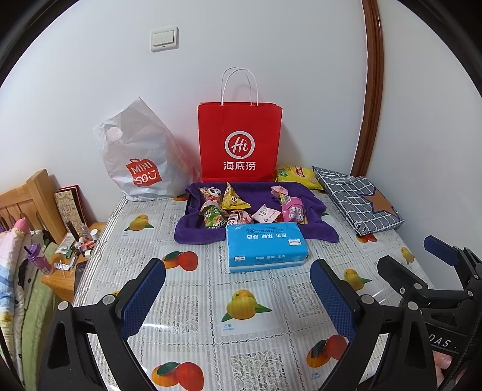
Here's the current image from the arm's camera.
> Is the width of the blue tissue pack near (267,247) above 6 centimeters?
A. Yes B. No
A
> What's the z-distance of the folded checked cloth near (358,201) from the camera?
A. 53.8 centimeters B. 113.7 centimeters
A
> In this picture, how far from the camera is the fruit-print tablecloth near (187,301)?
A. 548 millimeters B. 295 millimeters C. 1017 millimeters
B
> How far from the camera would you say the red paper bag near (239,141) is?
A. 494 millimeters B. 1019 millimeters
A
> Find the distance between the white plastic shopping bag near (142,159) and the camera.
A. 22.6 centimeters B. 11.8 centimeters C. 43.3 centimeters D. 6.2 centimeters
C
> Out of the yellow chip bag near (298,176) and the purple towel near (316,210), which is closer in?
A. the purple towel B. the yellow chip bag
A
